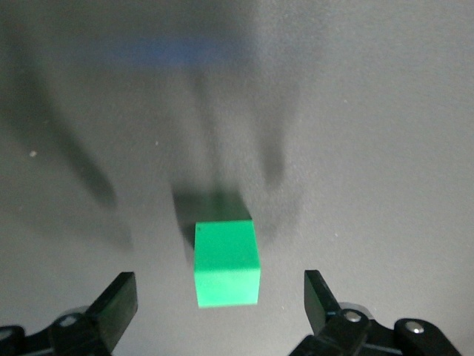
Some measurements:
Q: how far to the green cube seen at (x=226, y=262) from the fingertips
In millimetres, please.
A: 24 mm
